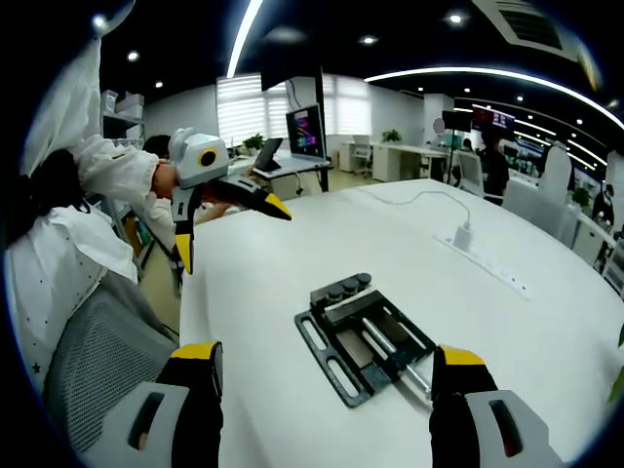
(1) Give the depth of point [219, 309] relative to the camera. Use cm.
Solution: 30.1
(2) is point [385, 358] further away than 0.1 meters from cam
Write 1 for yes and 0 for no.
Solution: 1
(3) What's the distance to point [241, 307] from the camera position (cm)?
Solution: 30.6
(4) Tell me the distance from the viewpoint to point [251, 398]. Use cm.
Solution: 18.2
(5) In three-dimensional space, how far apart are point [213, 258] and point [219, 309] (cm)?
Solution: 16.9
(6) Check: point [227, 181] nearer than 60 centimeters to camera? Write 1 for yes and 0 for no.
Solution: 1
